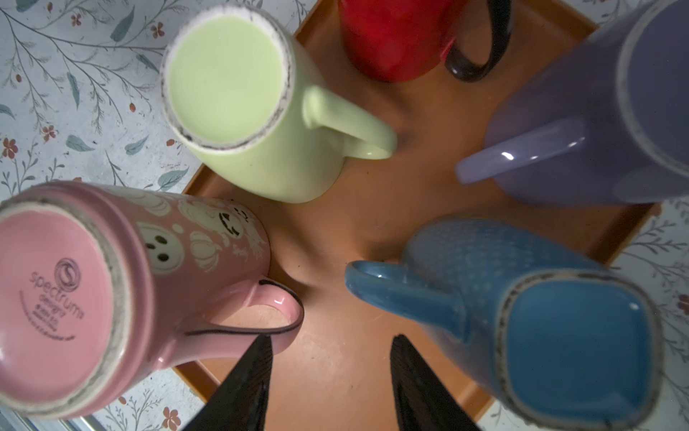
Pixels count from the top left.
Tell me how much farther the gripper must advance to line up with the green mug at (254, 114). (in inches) 1.5
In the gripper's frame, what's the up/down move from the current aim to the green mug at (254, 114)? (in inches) 3.0 up
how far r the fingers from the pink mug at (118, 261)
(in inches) 3.2
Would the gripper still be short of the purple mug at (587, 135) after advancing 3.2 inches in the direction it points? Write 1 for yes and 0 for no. 0
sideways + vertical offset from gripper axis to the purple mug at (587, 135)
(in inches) 4.4 right, 2.7 up
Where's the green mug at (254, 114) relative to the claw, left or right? left
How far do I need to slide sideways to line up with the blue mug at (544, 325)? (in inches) 2.8 right
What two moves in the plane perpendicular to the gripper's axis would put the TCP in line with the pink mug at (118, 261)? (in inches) 2.9 left, 1.4 up
